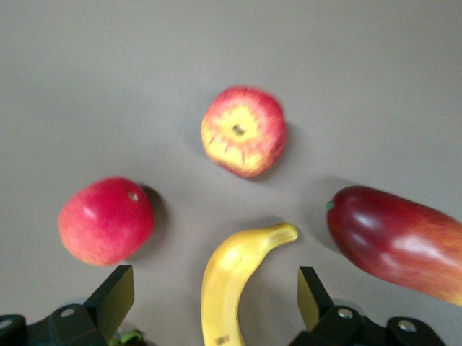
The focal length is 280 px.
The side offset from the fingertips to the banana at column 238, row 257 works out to 1.5 cm right.
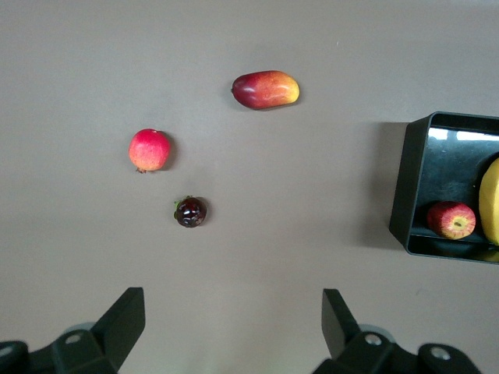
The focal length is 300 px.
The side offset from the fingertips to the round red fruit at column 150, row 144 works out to 17.7 cm left.
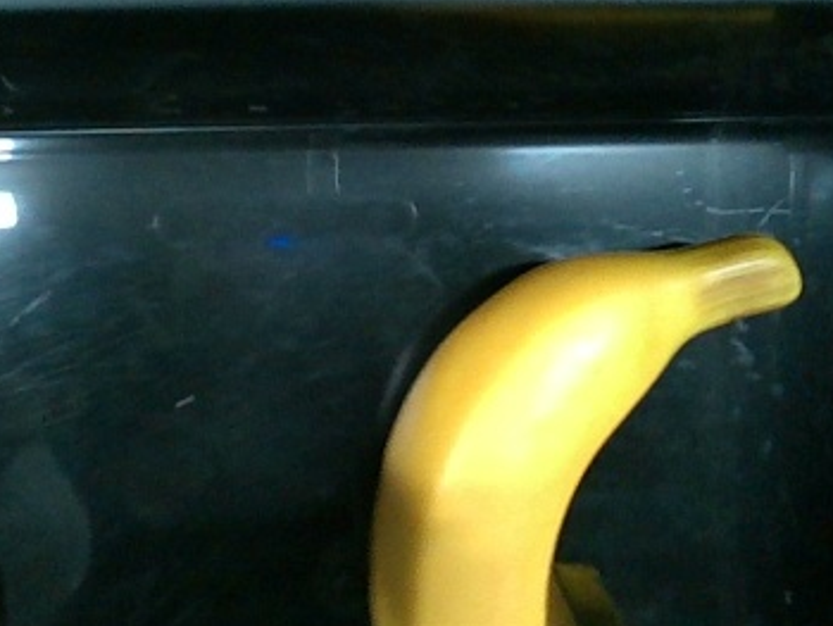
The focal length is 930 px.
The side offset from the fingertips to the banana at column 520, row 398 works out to 4.7 cm right.
